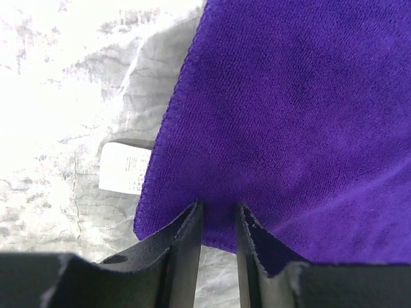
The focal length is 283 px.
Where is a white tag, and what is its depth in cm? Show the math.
Pixel: (126, 168)
Edge pixels: (100, 164), (146, 170)
Size in pixels = sqrt((146 - 100)^2 + (170 - 164)^2) = 46 px
Physical size ≈ 2.1 cm
Distance from the camera = focal length * physical size / size in pixels = 283 * 2.1 / 46 = 12.9 cm
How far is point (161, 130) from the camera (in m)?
0.13
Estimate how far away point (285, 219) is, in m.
0.17
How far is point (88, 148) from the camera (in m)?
0.12
